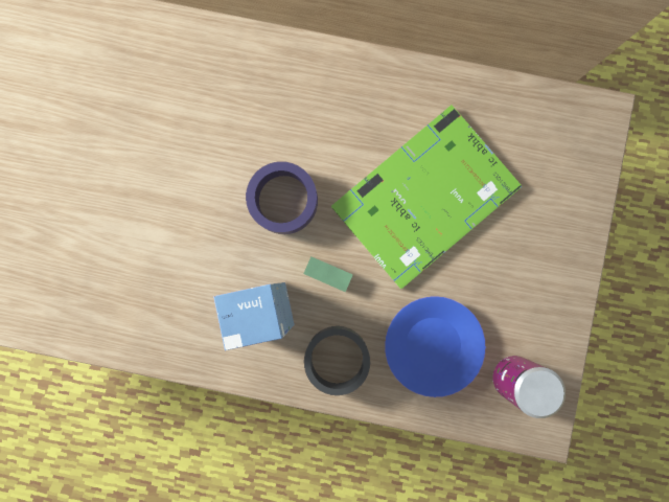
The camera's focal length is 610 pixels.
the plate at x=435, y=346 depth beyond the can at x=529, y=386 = 12.0 centimetres
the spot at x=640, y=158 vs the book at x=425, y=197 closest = the book at x=425, y=197
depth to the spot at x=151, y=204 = 92.2 centimetres
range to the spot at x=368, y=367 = 86.1 centimetres
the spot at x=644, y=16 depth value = 93.6 centimetres
